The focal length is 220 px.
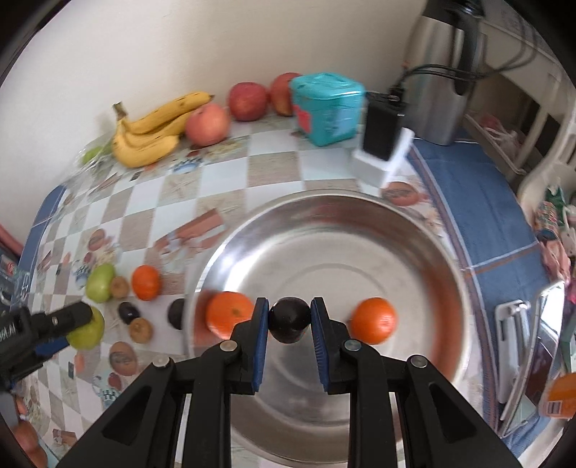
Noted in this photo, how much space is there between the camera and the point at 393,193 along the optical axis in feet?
0.76

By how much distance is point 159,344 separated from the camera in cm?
18.0

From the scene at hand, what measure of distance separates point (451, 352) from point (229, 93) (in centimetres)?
45.8

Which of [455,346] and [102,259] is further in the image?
[102,259]

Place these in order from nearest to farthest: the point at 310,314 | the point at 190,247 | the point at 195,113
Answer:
the point at 310,314
the point at 190,247
the point at 195,113

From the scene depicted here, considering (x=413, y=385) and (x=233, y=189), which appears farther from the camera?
(x=233, y=189)

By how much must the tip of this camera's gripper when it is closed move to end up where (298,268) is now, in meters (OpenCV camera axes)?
(0.010, -0.017, 0.074)

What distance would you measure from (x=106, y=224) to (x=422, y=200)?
17.83 inches

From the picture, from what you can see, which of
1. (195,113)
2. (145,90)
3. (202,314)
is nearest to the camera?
(202,314)

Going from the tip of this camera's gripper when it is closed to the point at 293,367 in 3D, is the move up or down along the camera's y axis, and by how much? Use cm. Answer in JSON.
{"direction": "down", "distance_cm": 6.1}

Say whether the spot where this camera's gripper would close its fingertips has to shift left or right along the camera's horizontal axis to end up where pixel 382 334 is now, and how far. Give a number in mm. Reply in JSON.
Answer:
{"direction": "right", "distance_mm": 68}

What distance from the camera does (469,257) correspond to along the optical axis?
0.18 meters

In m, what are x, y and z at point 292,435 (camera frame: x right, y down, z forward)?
(0.004, 0.145, 0.126)

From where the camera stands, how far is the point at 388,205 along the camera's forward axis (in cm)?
18.5

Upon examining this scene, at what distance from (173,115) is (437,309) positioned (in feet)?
1.55

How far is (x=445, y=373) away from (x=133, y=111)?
65.8 cm

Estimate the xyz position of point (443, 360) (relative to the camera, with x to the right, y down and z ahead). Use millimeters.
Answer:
(130, 94, 132)

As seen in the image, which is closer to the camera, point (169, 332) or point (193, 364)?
point (193, 364)

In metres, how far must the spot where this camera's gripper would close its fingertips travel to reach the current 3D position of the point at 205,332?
0.08

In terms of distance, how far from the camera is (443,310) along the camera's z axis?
152 mm

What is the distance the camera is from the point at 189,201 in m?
0.26

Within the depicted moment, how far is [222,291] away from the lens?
0.19m

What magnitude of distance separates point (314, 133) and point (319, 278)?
19.2cm

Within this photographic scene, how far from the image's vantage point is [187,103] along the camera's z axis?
296 millimetres

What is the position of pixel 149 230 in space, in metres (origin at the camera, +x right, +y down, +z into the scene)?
(-0.177, -0.023, 0.247)

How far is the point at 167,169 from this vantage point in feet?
0.98

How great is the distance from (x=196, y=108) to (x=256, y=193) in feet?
0.75
